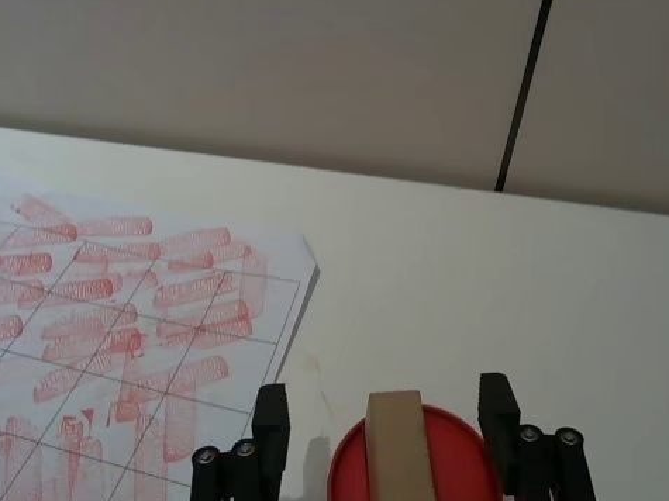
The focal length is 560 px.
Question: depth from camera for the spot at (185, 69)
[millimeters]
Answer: 331 millimetres

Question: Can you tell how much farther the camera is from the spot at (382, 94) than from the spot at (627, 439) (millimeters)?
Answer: 92 millimetres

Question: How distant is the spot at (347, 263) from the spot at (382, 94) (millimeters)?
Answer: 103 millimetres

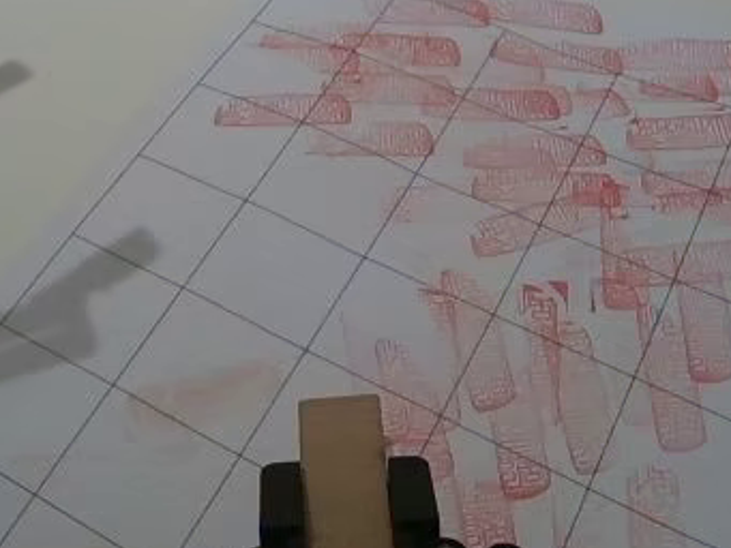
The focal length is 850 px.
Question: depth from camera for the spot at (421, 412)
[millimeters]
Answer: 211 millimetres

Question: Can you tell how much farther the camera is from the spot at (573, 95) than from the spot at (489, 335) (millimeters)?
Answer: 37 millimetres

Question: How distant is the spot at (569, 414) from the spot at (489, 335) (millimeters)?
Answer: 28 millimetres

